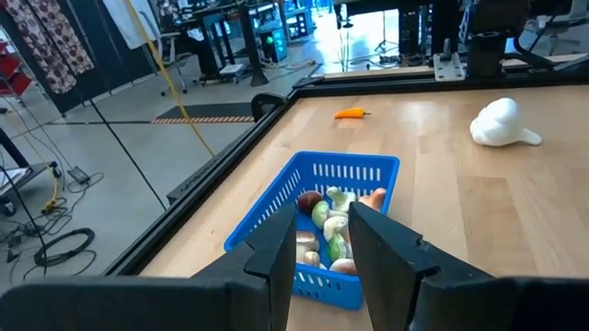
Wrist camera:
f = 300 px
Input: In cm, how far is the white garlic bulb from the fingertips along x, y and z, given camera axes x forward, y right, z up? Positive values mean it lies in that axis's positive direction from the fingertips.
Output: (24.7, 23.3, 6.5)
